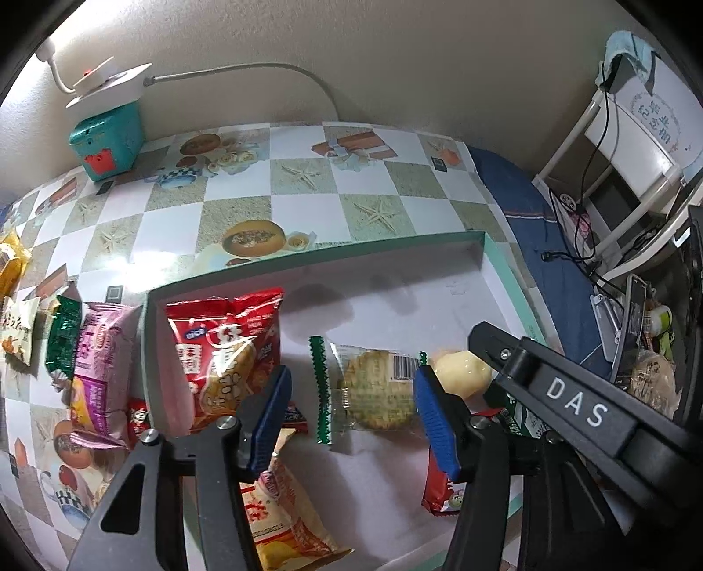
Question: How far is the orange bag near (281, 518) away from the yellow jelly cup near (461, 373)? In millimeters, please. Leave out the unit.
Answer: 137

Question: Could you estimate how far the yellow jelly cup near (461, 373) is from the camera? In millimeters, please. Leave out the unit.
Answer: 162

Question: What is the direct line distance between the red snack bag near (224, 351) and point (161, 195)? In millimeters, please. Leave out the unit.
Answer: 201

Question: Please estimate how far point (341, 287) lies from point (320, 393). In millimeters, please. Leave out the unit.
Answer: 82

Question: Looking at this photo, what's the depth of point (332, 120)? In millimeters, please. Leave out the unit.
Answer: 312

